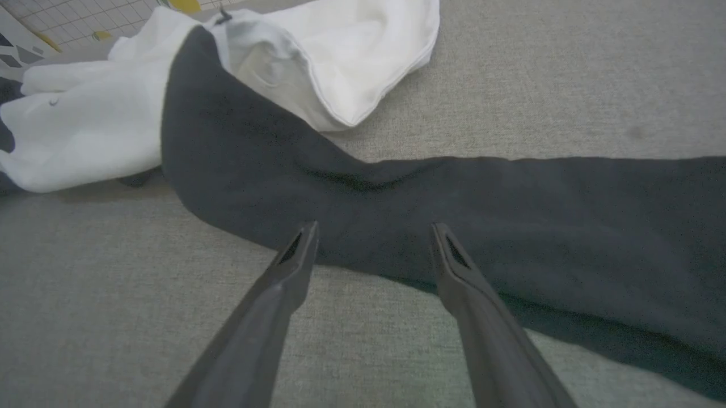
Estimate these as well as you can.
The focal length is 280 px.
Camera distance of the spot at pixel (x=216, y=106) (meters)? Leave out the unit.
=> 0.12
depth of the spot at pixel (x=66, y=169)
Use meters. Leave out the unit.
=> 0.15
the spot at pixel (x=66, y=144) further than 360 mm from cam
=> No
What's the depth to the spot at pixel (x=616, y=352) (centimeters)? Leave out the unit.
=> 10
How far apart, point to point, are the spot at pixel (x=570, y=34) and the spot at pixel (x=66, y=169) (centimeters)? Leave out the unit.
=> 31
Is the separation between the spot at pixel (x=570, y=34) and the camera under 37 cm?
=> Yes
